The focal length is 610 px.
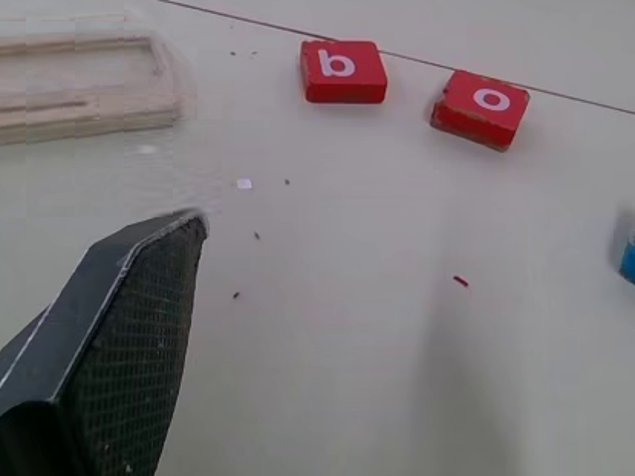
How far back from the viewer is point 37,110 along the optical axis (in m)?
0.186

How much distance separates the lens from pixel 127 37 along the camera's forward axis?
0.732ft

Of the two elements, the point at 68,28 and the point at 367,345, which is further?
the point at 68,28

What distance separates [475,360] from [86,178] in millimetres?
120

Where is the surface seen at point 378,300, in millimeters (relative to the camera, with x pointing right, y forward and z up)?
(16, 158, -16)

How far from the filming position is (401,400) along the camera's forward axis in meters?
0.139

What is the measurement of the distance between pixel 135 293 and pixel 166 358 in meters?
0.014

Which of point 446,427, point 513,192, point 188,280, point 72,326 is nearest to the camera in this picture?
point 72,326

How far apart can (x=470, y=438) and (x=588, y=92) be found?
17.1 centimetres

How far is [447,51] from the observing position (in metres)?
0.253

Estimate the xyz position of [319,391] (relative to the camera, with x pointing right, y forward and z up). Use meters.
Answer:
(0.000, 0.136, -0.033)

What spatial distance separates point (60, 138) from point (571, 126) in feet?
0.601

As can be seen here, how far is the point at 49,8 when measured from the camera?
23.2cm

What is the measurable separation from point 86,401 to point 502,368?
0.367ft

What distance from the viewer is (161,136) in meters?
0.193

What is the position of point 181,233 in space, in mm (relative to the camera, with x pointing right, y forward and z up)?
(-21, 93, 1)

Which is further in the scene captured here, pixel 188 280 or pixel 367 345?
pixel 367 345

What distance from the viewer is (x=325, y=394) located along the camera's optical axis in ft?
0.445

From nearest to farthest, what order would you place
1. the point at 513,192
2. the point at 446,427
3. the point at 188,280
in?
the point at 188,280 → the point at 446,427 → the point at 513,192

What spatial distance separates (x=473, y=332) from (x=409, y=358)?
0.81 inches

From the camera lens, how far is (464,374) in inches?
5.77

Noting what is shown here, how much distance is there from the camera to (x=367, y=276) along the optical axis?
6.46 inches

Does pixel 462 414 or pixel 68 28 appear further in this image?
pixel 68 28
